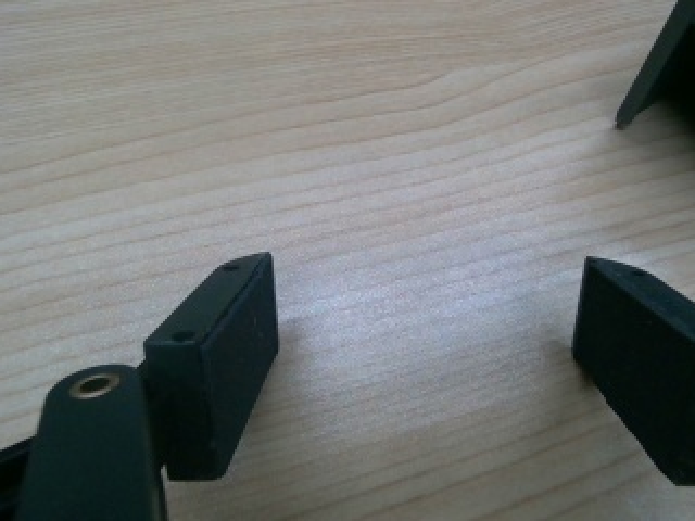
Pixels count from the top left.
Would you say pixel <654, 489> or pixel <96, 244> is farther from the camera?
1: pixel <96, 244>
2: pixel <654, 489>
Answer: 1
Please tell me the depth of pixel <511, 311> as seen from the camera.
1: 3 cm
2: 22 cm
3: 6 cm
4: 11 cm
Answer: 4
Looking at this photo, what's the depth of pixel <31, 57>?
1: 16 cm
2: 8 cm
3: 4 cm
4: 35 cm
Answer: 1
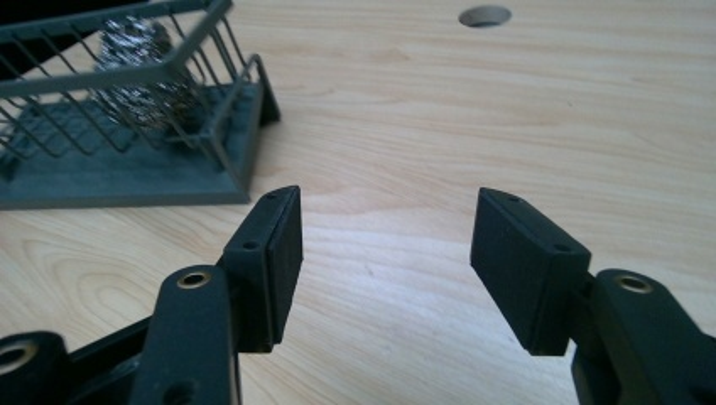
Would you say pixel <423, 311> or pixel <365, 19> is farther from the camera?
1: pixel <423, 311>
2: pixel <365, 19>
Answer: 2
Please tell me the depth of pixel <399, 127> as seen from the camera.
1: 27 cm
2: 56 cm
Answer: 1
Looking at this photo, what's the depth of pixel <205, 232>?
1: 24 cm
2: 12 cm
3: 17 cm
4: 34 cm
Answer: 1
